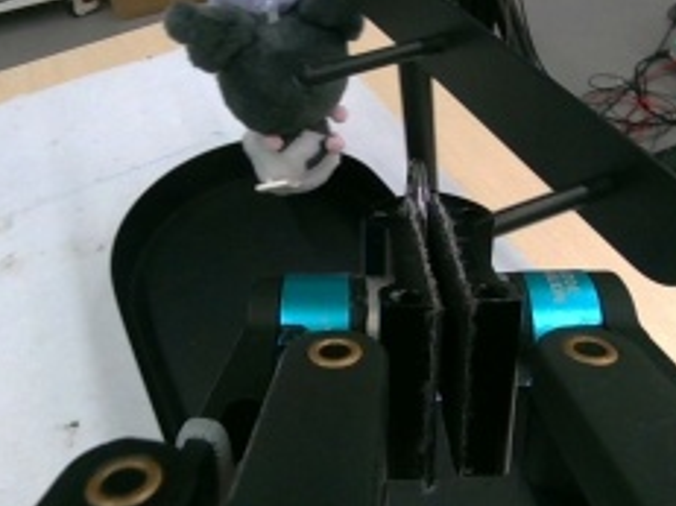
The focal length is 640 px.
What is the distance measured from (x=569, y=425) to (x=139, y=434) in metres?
0.279

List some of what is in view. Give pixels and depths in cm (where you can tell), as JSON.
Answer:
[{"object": "thin metal ring", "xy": [417, 188]}, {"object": "plush", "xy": [270, 59], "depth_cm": 28.3}]

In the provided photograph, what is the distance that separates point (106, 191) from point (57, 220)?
3.5 centimetres

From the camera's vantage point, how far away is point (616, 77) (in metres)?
1.514

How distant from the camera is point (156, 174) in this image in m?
0.425

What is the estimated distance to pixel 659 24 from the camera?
1.640 metres

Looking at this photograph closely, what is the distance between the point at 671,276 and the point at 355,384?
0.274 feet

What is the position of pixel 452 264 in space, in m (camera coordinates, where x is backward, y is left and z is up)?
(-0.087, -0.016, -0.002)

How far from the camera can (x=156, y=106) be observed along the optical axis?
0.476 m

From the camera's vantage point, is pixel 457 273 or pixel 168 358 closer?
pixel 457 273

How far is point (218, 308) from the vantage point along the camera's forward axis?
13.73 inches

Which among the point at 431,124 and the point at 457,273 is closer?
the point at 457,273

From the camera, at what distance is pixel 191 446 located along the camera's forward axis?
6.2cm

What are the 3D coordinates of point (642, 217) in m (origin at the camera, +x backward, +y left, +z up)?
(-0.122, -0.060, 0.007)

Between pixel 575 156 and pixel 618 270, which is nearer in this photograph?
pixel 575 156

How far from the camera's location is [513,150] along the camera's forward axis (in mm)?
153

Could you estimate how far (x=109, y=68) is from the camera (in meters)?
0.542
